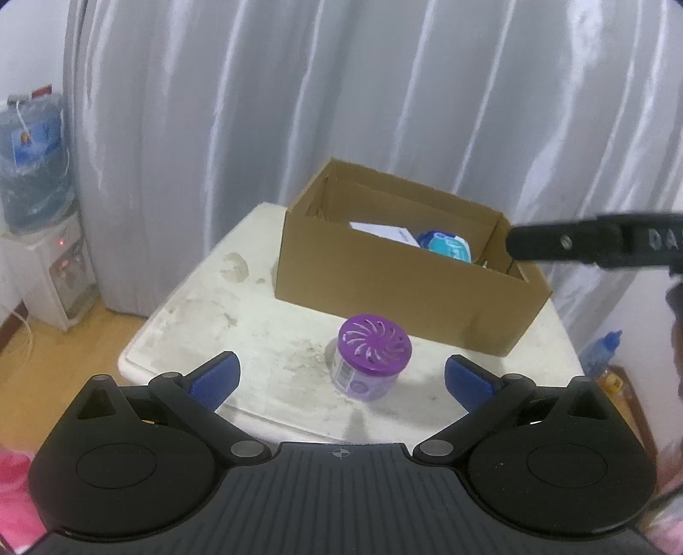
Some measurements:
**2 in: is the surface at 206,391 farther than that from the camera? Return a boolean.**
true

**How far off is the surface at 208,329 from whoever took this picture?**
11.6 in

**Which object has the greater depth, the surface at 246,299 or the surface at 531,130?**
the surface at 531,130

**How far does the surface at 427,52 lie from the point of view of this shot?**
17.8 in

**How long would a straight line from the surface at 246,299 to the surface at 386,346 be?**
6.4 in

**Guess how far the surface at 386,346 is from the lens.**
10.3 in

